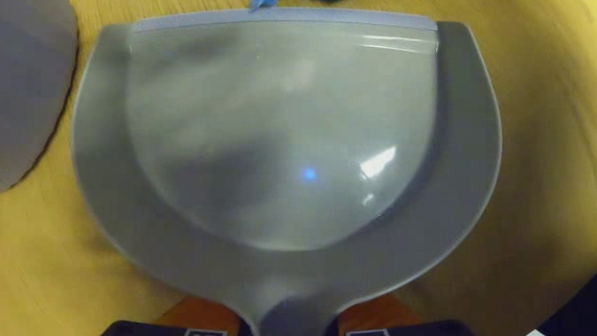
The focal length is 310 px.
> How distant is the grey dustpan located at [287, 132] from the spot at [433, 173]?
Approx. 79 millimeters
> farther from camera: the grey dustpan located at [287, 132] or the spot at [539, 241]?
The spot at [539, 241]
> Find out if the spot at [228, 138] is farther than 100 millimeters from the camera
Yep
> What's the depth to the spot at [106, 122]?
Approx. 132 millimeters
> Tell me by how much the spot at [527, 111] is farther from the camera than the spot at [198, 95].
Approx. 31 millimeters
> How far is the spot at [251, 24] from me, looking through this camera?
Approx. 144 millimeters
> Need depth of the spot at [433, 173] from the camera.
Approx. 147 millimeters
